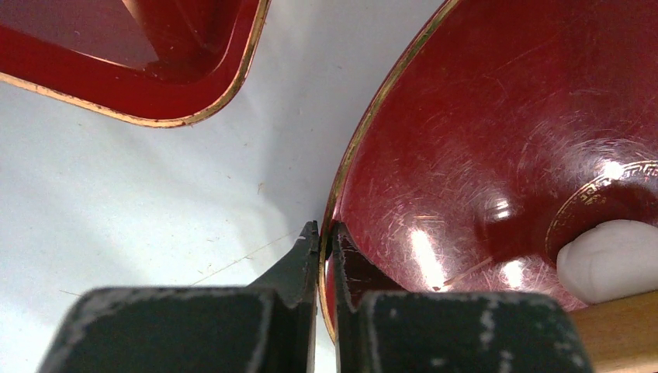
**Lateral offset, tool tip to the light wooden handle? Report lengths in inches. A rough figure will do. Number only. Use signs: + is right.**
5

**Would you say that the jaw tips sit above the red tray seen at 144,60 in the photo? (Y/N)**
N

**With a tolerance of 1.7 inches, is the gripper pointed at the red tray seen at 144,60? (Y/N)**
N

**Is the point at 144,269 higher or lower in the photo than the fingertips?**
lower

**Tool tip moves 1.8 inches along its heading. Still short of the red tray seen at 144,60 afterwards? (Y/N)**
N

